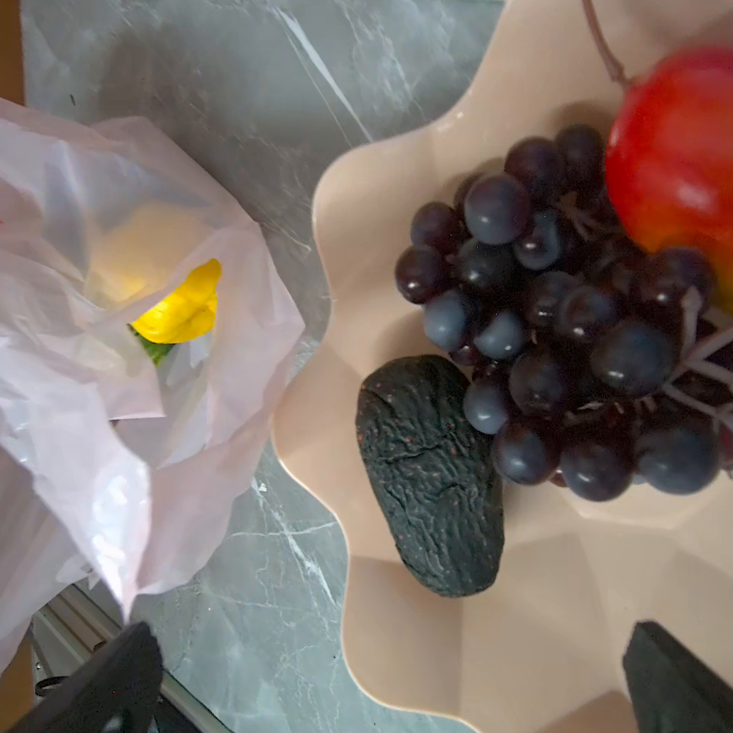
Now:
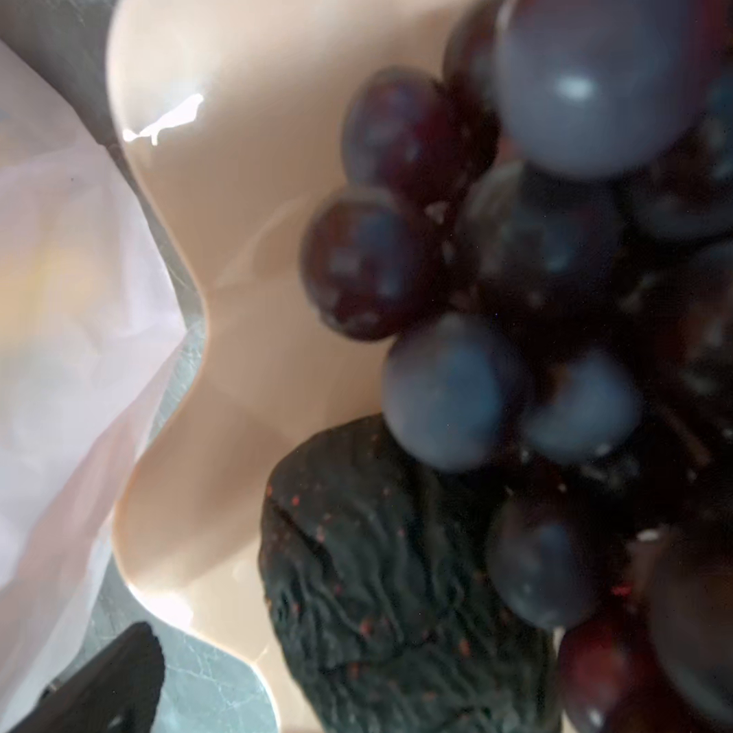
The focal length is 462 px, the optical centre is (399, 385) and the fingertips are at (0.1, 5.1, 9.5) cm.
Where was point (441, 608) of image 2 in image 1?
[444, 433]
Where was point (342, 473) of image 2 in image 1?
[400, 373]
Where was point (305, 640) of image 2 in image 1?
[379, 448]
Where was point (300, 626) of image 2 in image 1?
[378, 441]
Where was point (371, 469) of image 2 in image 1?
[414, 371]
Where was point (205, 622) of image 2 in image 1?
[309, 478]
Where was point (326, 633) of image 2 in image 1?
[390, 443]
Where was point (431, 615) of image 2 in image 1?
[439, 436]
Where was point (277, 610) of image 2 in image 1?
[365, 436]
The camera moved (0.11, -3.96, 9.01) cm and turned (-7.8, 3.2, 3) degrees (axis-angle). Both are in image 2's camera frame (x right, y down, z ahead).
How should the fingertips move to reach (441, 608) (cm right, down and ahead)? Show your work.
Same point in image 1: (444, 433)
Lens distortion: small
Corrected for the turn = (444, 433) rotated by (7.8, -3.2, -3) degrees = (419, 368)
Shift in y = 368 − 608 = -240 px
Pixels from centre = 368 − 385 = -17 px
Depth = (focal length × move down − pixels from centre × move ahead) ÷ shift = (462 × (-3.96) − (-17) × 9.01) ÷ (-240) = (-1829.52 − (-153.17)) ÷ (-240) = -1676.35 ÷ (-240) = 7.0 cm
Right of the camera ≈ 0.6 cm
Down from the camera ≈ 3.1 cm
Offset = (right, down, depth) − fingertips = (0.6, 3.1, 7.0) − (0.1, 5.1, 9.5) = (0.5, -2.0, -2.5) cm
If I closed now, would that point be between the fingertips? no
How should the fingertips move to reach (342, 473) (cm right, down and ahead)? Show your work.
Same point in image 1: (400, 373)
Lens distortion: small
Corrected for the turn = (400, 373) rotated by (7.8, -3.2, -3) degrees = (372, 310)
Shift in y = 310 − 473 = -163 px
Pixels from centre = 310 − 385 = -75 px
Depth = (focal length × move down − pixels from centre × move ahead) ÷ shift = (462 × (-3.96) − (-75) × 9.01) ÷ (-163) = (-1829.52 − (-675.75)) ÷ (-163) = -1153.77 ÷ (-163) = 7.1 cm
Right of the camera = (x − centre x) × depth ÷ focal length = (342 − 399) × 7.1 ÷ 462 = -0.9 cm
Down from the camera = (y − centre y) × depth ÷ focal length = (473 − 385) × 7.1 ÷ 462 = 1.4 cm
Offset = (right, down, depth) − fingertips = (-0.9, 1.4, 7.1) − (0.1, 5.1, 9.5) = (-1.0, -3.7, -2.4) cm
If I closed now, would that point be between the fingertips? no
